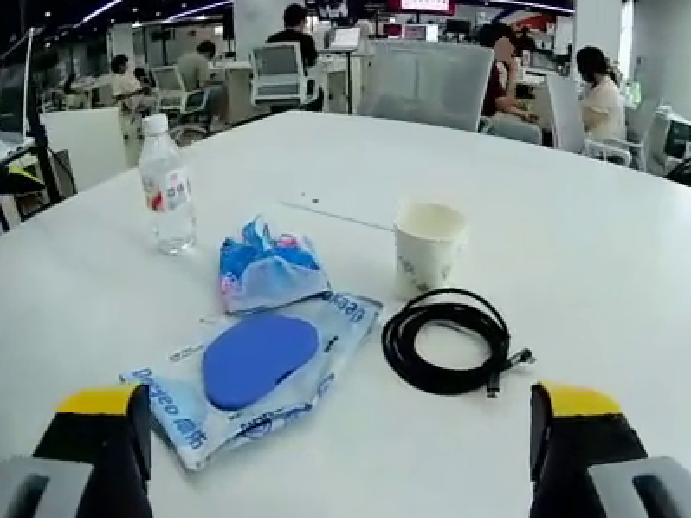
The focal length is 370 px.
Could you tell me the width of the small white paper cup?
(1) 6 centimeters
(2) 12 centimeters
1
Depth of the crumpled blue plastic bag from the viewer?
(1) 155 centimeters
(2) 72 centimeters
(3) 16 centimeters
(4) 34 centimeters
4
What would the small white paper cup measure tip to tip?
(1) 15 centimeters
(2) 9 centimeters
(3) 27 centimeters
2
